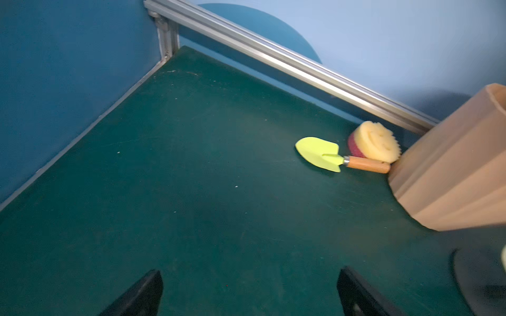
> How much distance separates the camera from the handle? Round it.
35 cm.
> Relative to the TCP, is the sponge off to the right? Reply YES or NO.
YES
> How far left or right should I steer the arm to line up with the handle? Round it.
Something like 21 cm to the right.
> What forward distance along the gripper's axis separates the fingertips from the sponge? Round it.
29 cm.
